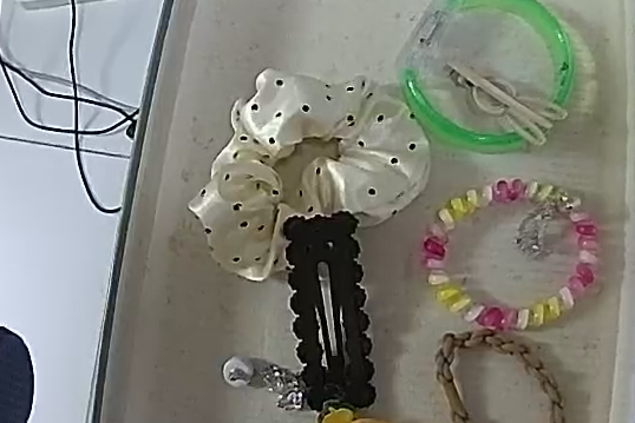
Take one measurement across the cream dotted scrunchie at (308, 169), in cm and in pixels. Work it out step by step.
Actual span ≈ 6.1 cm
Edge pixels: (256, 77), (329, 215)
Apparent span = √((329 − 256)² + (215 − 77)²) = 156 px
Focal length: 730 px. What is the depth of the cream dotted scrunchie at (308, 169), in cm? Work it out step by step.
Distance = focal length × actual span / apparent span = 730 × 6.1 / 156 = 28.5 cm
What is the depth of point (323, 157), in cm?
29.8
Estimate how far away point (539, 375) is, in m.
0.276
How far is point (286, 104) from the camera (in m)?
0.281
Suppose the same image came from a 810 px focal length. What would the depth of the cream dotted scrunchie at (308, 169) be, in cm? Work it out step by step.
Distance = focal length × actual span / apparent span = 810 × 6.1 / 156 = 31.7 cm
